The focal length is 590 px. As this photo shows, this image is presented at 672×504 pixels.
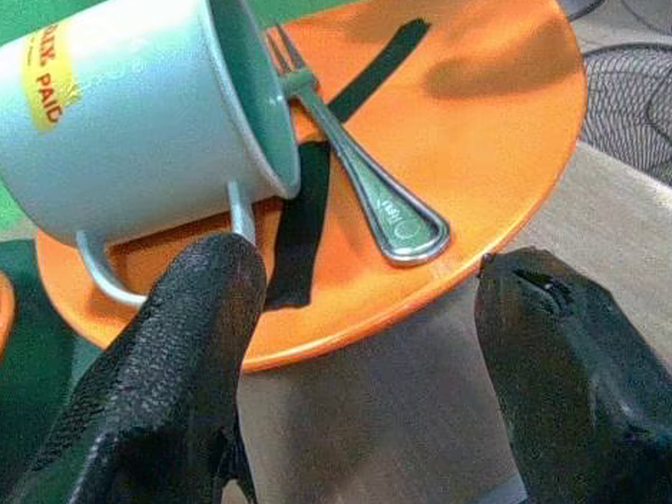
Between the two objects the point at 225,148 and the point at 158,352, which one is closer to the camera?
the point at 158,352

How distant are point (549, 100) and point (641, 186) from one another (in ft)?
0.31

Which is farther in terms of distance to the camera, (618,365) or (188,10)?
(188,10)

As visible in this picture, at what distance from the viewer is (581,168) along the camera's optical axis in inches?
10.51

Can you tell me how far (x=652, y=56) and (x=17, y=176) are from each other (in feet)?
2.71

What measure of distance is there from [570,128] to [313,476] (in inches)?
5.46

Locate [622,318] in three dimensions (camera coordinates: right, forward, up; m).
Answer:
(0.036, 0.075, -0.008)

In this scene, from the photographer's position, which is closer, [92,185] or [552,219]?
[92,185]

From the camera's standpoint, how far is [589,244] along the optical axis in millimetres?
236

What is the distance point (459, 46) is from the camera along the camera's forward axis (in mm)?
230

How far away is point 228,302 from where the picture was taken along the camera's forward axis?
0.264 feet

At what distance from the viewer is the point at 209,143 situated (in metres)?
0.16

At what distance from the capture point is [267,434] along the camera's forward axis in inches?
8.57

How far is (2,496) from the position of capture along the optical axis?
0.21 metres

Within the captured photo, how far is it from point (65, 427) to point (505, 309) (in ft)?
0.21

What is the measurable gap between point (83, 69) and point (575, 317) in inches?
5.71

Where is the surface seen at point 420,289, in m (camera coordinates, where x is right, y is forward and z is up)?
(0.021, 0.146, -0.009)

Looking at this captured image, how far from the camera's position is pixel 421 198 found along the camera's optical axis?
17.7 centimetres

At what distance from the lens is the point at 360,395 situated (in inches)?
8.57

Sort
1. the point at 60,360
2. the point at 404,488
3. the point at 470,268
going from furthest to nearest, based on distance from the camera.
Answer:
the point at 60,360
the point at 404,488
the point at 470,268

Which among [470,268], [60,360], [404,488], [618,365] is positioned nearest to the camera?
[618,365]

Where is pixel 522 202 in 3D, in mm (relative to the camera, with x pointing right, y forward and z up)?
(50, 158, 13)
